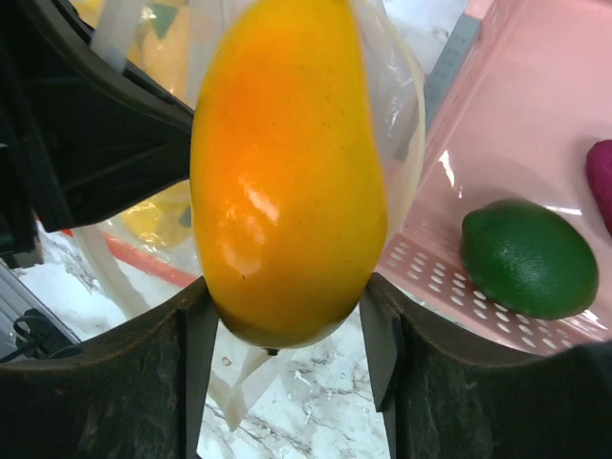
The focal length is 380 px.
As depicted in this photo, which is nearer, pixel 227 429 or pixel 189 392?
pixel 189 392

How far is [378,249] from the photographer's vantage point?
117 mm

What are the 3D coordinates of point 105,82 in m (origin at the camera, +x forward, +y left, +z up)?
(0.118, 0.064, 0.047)

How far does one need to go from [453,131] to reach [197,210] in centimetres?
22.5

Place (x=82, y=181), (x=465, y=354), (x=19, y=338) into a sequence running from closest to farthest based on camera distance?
(x=465, y=354) → (x=82, y=181) → (x=19, y=338)

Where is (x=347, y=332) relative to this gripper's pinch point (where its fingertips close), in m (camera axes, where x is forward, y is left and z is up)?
(0.184, -0.042, -0.071)

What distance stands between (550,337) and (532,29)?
0.655 ft

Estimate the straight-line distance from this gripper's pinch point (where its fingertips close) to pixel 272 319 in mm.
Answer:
39

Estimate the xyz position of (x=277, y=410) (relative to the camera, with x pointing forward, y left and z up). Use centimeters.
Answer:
(37.5, 3.0, -18.0)

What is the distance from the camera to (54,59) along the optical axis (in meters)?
0.104

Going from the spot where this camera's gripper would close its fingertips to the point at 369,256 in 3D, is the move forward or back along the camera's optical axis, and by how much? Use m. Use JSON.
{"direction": "back", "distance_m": 0.036}

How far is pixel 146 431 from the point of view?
0.075 m

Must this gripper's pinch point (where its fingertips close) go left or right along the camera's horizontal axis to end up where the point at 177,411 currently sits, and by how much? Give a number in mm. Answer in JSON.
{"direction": "left", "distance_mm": 26}

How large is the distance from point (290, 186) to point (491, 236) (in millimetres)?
173

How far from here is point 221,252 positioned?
104mm

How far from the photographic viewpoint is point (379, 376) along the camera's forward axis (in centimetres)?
11.1

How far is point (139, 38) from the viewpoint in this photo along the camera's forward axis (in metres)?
0.270

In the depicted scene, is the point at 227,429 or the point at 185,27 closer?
the point at 185,27

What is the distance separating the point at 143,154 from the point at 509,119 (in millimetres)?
236

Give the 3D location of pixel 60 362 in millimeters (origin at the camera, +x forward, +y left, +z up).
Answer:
(63, 42, -22)

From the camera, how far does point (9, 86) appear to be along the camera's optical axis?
0.326 feet

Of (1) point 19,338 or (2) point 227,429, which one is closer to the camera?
(2) point 227,429

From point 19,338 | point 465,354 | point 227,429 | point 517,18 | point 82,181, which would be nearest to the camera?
point 465,354

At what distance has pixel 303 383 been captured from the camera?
0.358 m

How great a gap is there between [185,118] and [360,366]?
262 millimetres

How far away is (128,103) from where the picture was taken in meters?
0.129

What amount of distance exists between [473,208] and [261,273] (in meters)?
0.220
